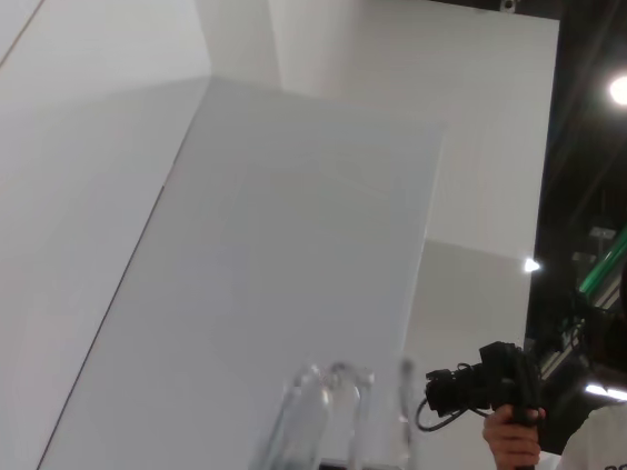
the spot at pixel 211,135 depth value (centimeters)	105.2
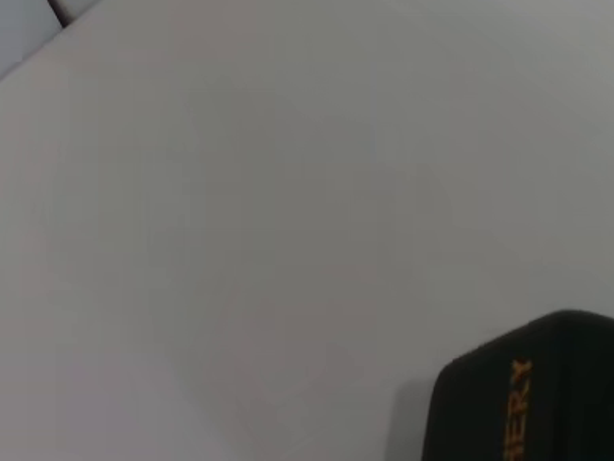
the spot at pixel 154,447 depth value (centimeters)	50.8
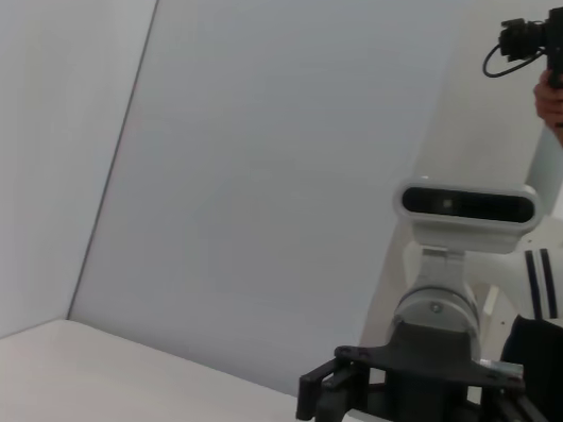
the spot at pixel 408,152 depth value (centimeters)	83.9
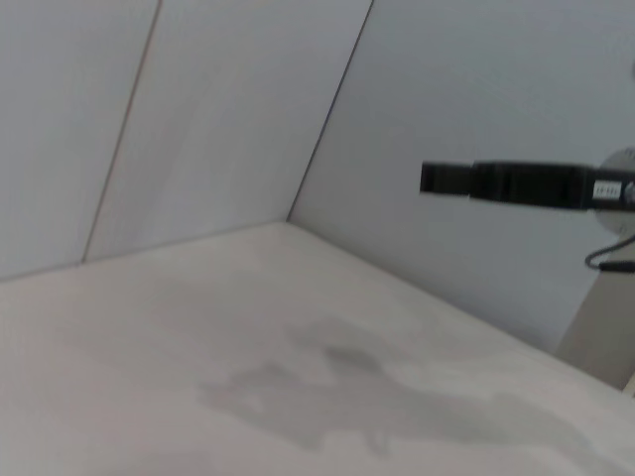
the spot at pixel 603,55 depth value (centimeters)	68.1
